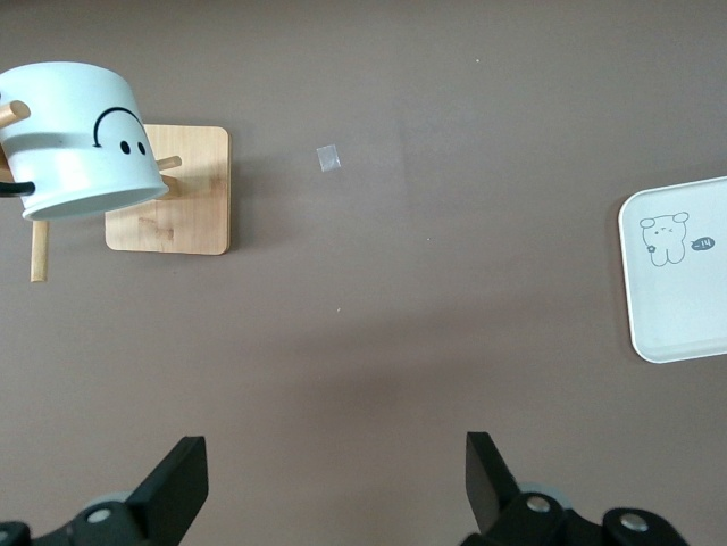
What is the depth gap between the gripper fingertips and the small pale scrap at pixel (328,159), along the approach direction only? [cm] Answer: 40.5 cm
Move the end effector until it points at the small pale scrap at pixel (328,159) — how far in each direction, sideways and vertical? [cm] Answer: 3.8 cm to the left, then 17.6 cm up
